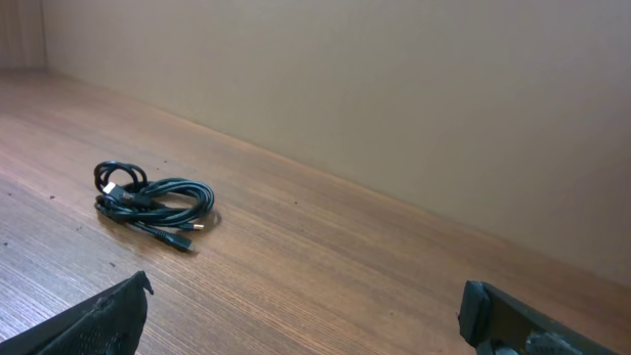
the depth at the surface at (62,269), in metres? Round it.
0.31 m

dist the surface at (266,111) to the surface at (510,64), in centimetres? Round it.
43 cm

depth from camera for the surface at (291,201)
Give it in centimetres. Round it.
53 cm

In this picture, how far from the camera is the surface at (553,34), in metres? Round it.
0.47 m

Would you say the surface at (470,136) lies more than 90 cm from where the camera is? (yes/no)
no

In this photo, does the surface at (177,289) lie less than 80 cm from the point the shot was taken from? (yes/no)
yes

